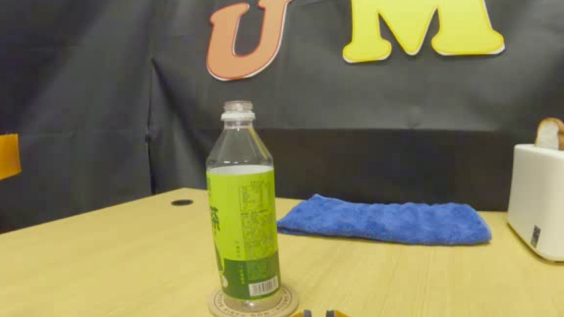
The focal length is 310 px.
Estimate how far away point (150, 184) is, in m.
1.025
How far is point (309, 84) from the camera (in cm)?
72.9
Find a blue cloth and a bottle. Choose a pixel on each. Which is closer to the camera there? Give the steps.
Blue cloth: pixel (415, 224), depth ≈ 49.1 cm
Bottle: pixel (240, 194), depth ≈ 24.6 cm
Comparison: 24.6 < 49.1
Answer: bottle
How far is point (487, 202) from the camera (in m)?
0.583
